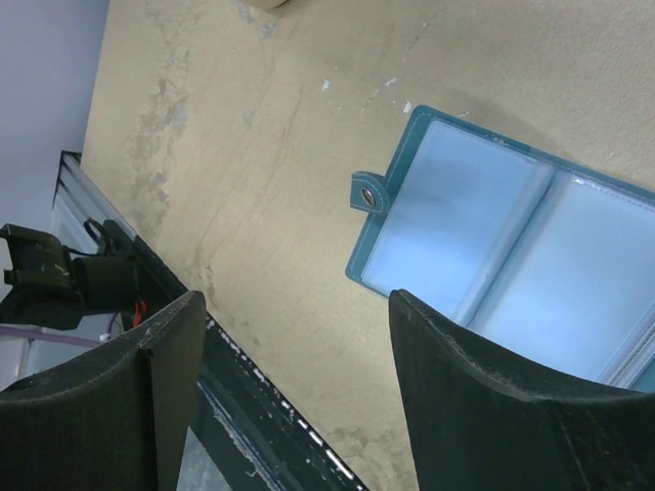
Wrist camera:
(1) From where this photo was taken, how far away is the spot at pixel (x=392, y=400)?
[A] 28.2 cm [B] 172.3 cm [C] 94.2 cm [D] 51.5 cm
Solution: A
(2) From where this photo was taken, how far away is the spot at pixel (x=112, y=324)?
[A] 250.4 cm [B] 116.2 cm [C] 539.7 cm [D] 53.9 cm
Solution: D
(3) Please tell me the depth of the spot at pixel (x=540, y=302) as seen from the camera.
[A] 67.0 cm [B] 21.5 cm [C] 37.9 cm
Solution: B
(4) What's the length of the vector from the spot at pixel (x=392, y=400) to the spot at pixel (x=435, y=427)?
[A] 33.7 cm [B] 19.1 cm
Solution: B
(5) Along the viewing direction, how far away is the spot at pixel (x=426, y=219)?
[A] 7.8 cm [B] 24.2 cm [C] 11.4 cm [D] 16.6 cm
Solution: B
